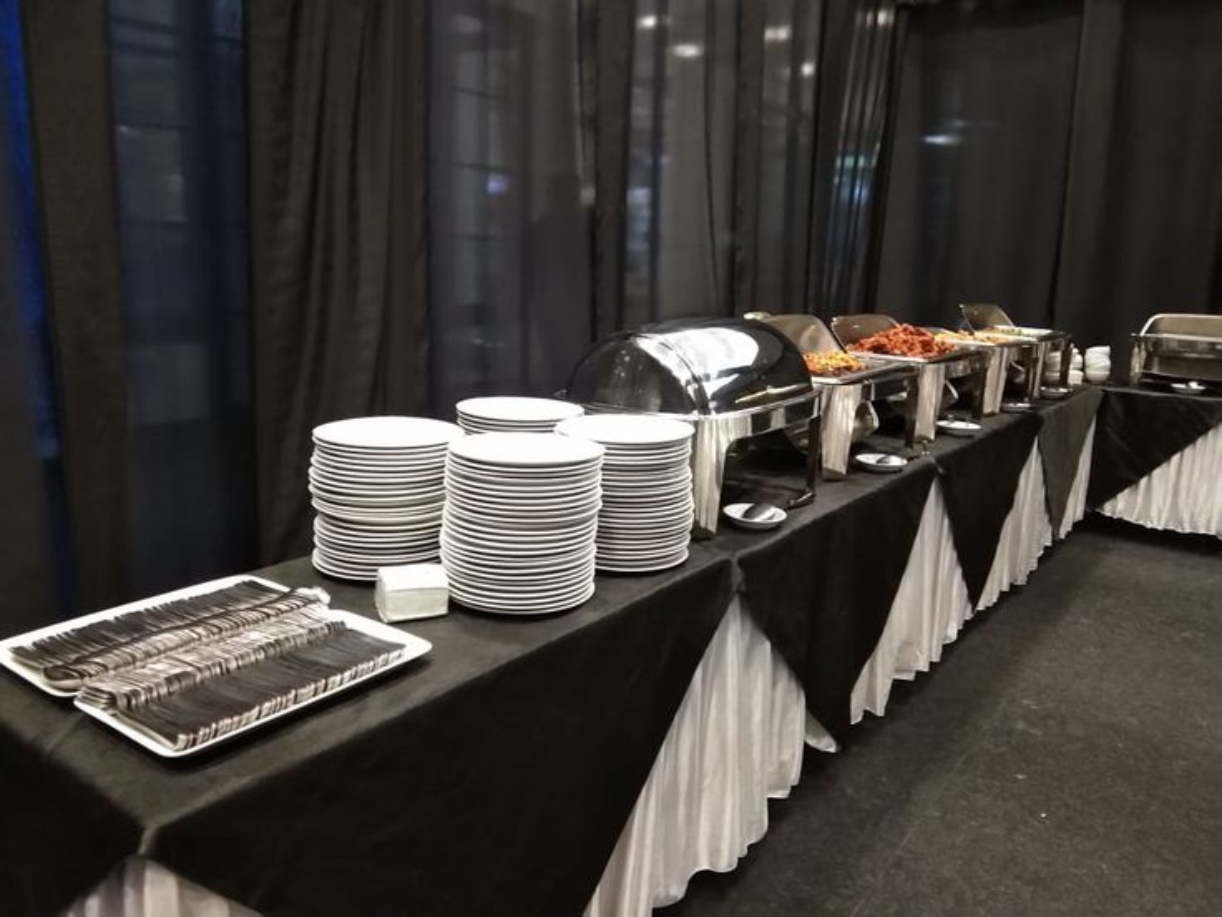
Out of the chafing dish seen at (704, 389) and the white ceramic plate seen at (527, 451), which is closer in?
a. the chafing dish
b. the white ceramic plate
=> b.
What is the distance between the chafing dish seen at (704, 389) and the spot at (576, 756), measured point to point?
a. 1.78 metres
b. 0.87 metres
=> b.
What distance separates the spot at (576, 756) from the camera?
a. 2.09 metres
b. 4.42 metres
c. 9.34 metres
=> a.
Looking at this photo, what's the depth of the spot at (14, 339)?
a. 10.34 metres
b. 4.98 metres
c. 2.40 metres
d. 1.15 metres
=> c.
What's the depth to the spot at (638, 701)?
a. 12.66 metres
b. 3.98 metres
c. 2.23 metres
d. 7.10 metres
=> c.
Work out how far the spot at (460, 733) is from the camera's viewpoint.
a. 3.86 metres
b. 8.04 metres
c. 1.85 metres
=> c.
